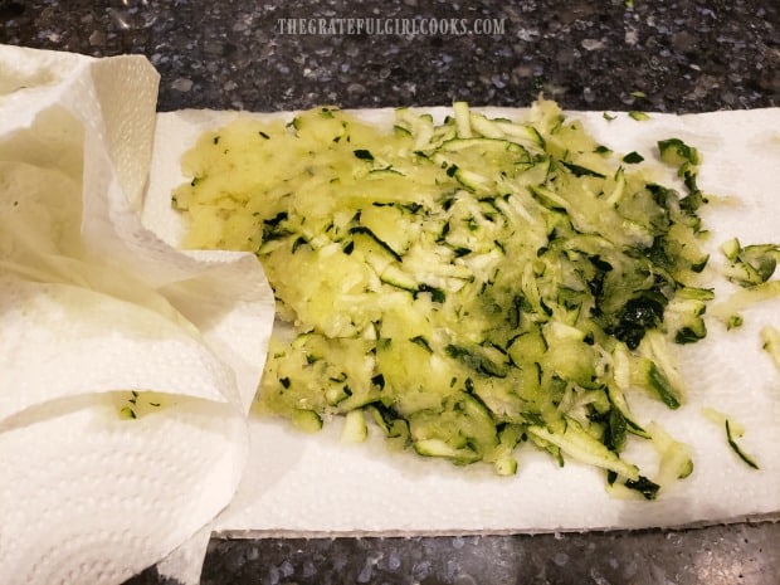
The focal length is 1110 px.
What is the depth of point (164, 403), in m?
0.38
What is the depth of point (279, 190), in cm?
42.7
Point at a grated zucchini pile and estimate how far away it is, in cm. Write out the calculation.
Pixel: (463, 277)
Edge pixels: (176, 190), (701, 337)
Size in the image = √((701 − 176)² + (337 − 190)²) = 545 px
Real size ≈ 20.0 cm
Depth = focal length × real size / size in the image = 1110 × 20.0 / 545 = 40.7 cm
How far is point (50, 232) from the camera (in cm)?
38.9
